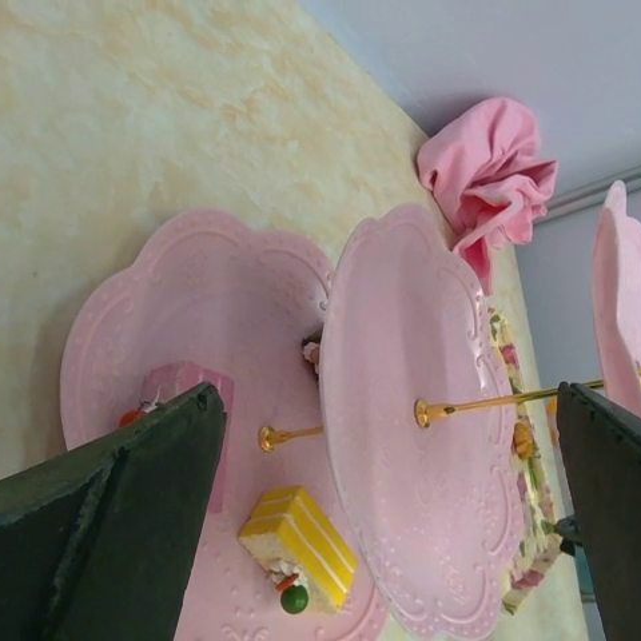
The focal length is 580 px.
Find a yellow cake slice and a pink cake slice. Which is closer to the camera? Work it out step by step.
Yellow cake slice: at (290, 537), depth ≈ 28.8 cm
Pink cake slice: at (168, 377), depth ≈ 26.1 cm
Compare the depths: 26.1 < 28.8
Answer: pink cake slice
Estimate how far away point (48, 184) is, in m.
0.26
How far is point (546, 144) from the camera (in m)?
0.82
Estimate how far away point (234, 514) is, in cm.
29.3
